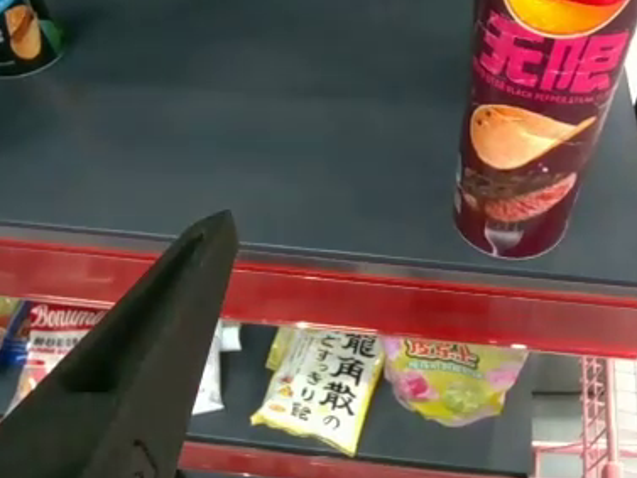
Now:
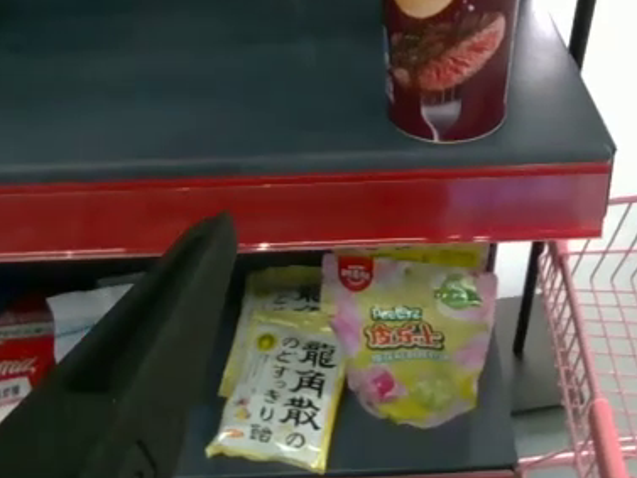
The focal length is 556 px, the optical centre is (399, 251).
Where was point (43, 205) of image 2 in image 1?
[136, 267]
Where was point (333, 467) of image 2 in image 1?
[362, 449]
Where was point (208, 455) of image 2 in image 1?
[252, 422]
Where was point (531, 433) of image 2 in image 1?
[551, 416]
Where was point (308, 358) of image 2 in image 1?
[350, 345]
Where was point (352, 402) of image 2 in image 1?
[386, 392]
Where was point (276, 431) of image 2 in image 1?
[314, 411]
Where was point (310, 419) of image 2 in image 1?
[346, 404]
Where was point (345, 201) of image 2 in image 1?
[402, 301]
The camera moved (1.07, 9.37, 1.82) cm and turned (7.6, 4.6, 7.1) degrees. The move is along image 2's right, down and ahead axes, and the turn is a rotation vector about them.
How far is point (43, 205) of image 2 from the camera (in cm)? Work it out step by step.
Match in image 1: (136, 267)
Lens distortion: small
Without the rotation = (136, 267) rotated by (-7.6, -4.6, -7.1) degrees = (83, 381)
Shift in y = 381 - 205 = 176 px
Pixels from centre = 381 - 251 = 130 px
Depth = (focal length × move down - pixels from centre × move ahead) / shift = (556 × 9.37 - 130 × 1.82) / 176 = (5209.72 - 236.6) / 176 = 4973.12 / 176 = 28.3 cm
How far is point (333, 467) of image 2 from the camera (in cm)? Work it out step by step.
Match in image 1: (362, 449)
Lens distortion: small
Without the rotation = (362, 449) rotated by (-7.6, -4.6, -7.1) degrees = (345, 545)
Shift in y = 545 - 467 = 78 px
Pixels from centre = 545 - 251 = 294 px
Depth = (focal length × move down - pixels from centre × move ahead) / shift = (556 × 9.37 - 294 × 1.82) / 78 = (5209.72 - 535.08) / 78 = 4674.64 / 78 = 59.9 cm
